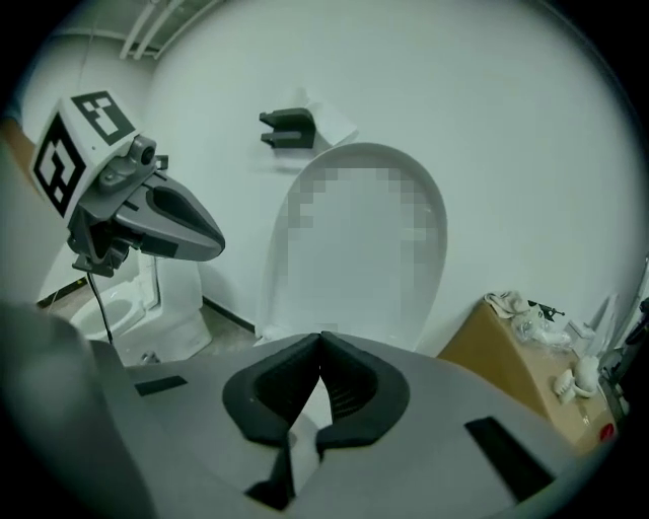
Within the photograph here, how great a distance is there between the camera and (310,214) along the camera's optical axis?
340mm

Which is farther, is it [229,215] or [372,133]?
[229,215]

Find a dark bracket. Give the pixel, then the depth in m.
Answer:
[289, 129], 0.436 m

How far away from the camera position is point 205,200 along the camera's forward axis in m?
0.664

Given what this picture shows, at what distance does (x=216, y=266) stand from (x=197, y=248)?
0.846m

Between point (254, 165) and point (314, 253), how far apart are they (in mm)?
464

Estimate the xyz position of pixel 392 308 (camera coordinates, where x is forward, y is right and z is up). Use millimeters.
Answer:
(307, 151, -111)

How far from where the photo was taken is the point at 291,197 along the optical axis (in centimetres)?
31.9

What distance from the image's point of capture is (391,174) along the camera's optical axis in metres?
0.273

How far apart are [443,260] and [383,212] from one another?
5.73 inches

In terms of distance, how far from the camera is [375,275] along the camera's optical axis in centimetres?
31.8

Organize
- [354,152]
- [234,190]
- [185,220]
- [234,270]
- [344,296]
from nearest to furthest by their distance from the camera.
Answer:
[185,220]
[354,152]
[344,296]
[234,190]
[234,270]

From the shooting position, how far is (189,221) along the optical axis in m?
0.139

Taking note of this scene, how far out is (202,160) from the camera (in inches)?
23.38

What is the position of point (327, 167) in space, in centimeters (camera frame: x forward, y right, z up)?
(30.4, 0.9, 19.2)

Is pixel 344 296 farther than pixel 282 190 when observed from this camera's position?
No

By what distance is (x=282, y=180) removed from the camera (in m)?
0.513

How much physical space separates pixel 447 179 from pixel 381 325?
450 millimetres
